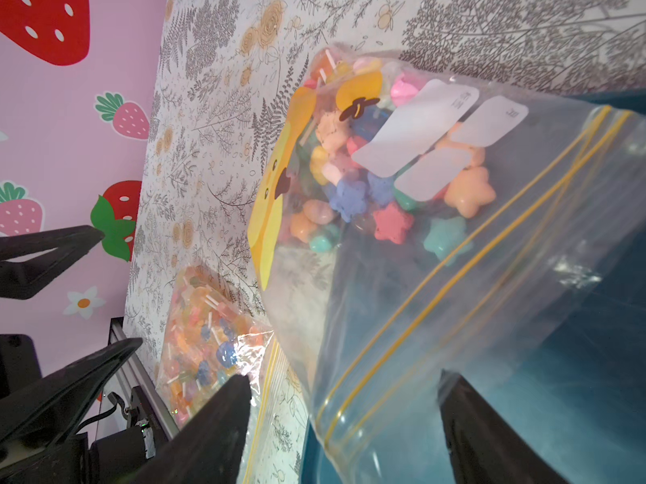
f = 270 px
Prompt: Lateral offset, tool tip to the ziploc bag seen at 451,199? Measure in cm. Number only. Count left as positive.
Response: -5.1

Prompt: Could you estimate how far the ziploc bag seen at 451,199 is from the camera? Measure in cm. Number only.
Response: 13.0

